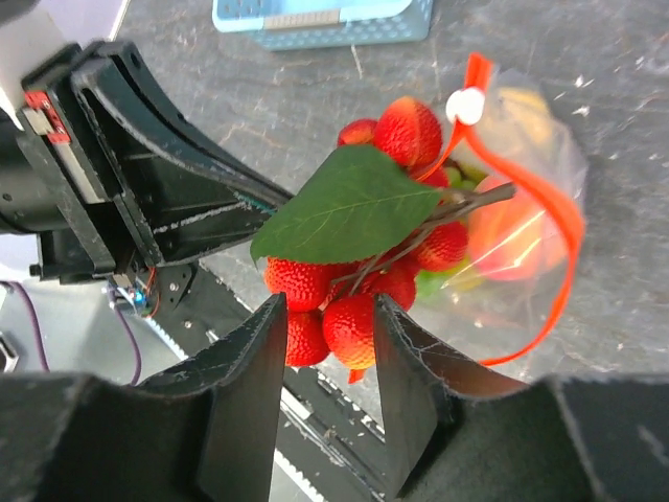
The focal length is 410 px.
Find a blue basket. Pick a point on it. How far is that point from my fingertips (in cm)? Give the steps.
Where the fingertips would meet: pixel (329, 298), depth: about 14.9 cm
Blue basket: pixel (279, 25), depth: about 37.1 cm
Ahead = object depth - fingertip depth = 37.1 - 14.9 = 22.2 cm
Right of the fingertips: about -4.8 cm
Down from the fingertips: about -22.4 cm
Straight-line distance = sqrt(ahead^2 + right^2 + down^2) = sqrt(22.2^2 + (-4.8)^2 + (-22.4)^2) = 31.9 cm
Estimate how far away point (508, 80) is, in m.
0.35
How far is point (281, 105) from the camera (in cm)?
46.9
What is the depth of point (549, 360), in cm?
35.4
